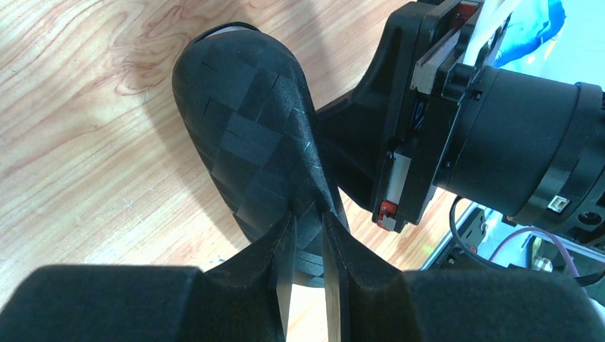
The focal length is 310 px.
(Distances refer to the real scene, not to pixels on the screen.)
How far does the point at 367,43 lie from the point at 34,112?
0.685ft

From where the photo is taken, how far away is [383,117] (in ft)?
0.46

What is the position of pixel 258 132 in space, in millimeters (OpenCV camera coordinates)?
(-22, -18, 135)

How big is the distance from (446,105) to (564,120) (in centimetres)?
4.4

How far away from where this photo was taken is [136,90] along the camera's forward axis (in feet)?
0.50

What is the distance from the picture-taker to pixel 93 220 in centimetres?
15.8

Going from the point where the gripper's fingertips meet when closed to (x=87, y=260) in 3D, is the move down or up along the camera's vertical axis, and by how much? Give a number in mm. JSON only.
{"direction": "down", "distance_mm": 27}

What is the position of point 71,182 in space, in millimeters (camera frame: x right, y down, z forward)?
(-114, 4, 147)

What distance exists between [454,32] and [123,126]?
0.15 meters

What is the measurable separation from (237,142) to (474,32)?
3.89 inches

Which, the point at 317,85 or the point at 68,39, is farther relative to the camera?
the point at 317,85

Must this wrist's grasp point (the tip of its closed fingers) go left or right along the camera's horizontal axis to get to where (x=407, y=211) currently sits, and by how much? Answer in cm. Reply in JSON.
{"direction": "right", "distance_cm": 4.6}

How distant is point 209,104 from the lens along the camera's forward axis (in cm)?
13.3

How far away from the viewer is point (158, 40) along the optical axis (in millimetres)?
152

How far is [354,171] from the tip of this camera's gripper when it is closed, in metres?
0.04

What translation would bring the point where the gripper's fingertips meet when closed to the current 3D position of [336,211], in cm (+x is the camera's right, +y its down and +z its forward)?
(1.4, -0.1, -0.3)

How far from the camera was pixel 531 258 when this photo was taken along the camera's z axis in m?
0.65

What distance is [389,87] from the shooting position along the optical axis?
0.13 meters

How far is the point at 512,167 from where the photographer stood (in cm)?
11.2

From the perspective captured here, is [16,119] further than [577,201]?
Yes

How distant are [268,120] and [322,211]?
49mm

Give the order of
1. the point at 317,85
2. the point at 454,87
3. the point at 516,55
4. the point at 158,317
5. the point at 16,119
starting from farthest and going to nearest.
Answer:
the point at 516,55 > the point at 317,85 > the point at 16,119 > the point at 454,87 > the point at 158,317

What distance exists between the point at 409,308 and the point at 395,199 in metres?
0.12

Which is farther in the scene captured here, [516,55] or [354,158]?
[516,55]

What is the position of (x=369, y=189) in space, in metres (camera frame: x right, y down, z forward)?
(0.034, 0.008, 0.170)

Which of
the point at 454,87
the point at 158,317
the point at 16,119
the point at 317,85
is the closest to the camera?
the point at 158,317

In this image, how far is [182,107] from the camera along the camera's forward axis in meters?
0.14
